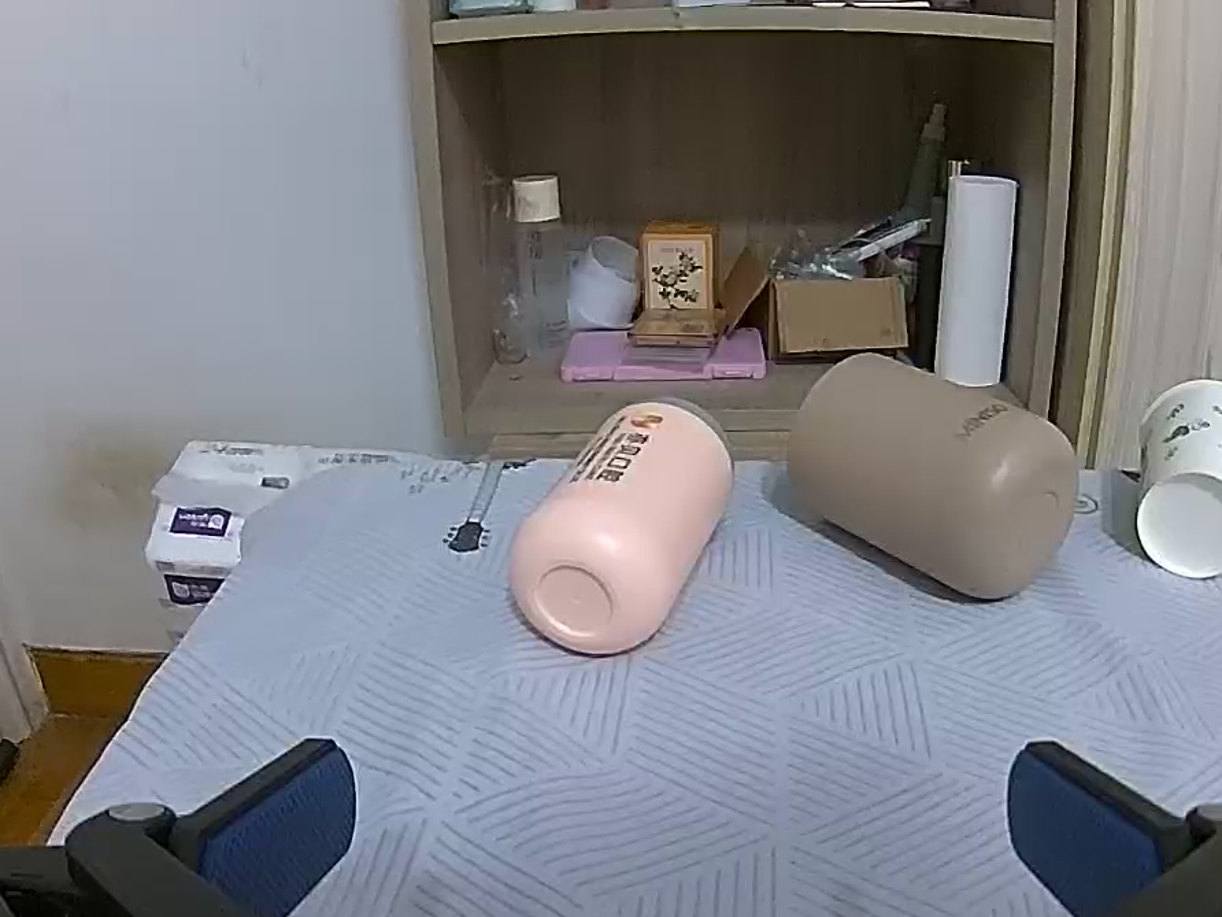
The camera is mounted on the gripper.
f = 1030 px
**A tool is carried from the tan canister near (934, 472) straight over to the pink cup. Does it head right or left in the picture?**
left

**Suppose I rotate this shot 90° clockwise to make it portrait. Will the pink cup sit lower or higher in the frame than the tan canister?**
higher

